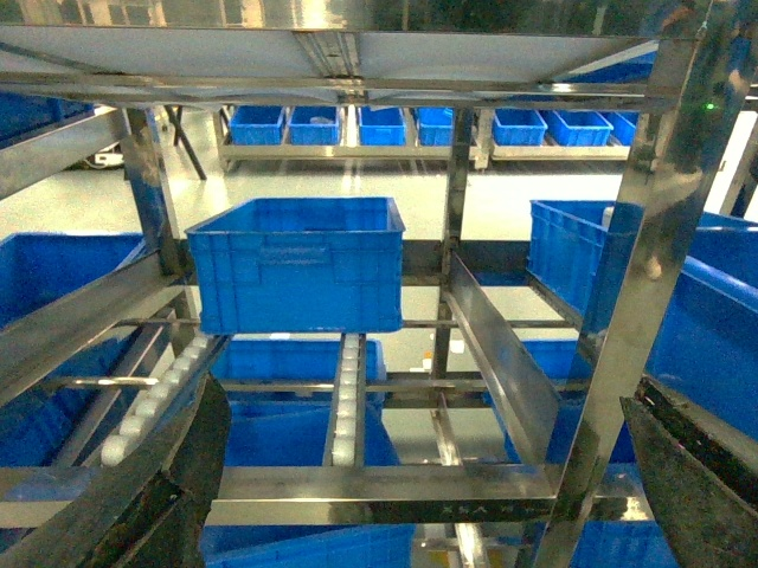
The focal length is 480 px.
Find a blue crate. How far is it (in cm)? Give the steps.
Position in the image: (286, 265)
Edge pixels: (197, 267), (401, 264)
Size in pixels = sqrt((401 - 197)**2 + (267 - 264)**2) = 204 px
True size ~ 29.9 cm
Depth = focal length * true size / size in pixels = 480 * 29.9 / 204 = 70.4 cm
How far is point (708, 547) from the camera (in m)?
0.075
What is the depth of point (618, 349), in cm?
34.5
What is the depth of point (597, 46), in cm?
31.7
